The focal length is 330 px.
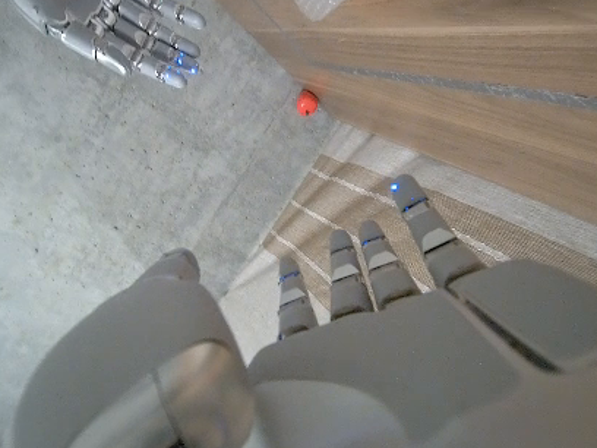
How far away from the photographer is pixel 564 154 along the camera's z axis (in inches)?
14.44

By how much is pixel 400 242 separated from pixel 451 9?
0.45 meters

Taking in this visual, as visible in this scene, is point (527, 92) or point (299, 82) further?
point (299, 82)

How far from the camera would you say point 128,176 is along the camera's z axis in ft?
2.65

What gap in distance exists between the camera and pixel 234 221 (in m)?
0.98

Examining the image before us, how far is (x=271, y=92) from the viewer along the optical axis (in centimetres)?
89.3

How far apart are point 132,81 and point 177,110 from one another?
0.11 meters

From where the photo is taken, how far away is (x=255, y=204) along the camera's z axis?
1.00 metres

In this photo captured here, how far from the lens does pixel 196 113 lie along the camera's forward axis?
827 millimetres

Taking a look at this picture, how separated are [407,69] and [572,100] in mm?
185

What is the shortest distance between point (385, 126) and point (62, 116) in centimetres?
70.8

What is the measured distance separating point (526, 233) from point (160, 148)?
0.79 metres

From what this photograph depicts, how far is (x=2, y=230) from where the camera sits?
2.391 ft

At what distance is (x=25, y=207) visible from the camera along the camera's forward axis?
0.73m

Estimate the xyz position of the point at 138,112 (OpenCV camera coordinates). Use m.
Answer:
(-0.384, -0.245, 0.767)

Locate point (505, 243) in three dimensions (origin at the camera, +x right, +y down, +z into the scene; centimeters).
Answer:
(33.2, 3.0, 54.1)

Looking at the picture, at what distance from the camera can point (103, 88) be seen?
721mm

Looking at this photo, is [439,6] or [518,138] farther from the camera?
[518,138]

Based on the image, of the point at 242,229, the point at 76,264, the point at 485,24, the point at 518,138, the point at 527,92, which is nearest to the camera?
the point at 485,24

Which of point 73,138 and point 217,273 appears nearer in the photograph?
point 73,138

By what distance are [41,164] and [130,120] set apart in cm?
21.6

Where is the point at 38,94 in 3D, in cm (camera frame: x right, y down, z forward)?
(-55.3, -25.3, 67.3)

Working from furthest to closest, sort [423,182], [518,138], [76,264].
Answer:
[76,264]
[423,182]
[518,138]
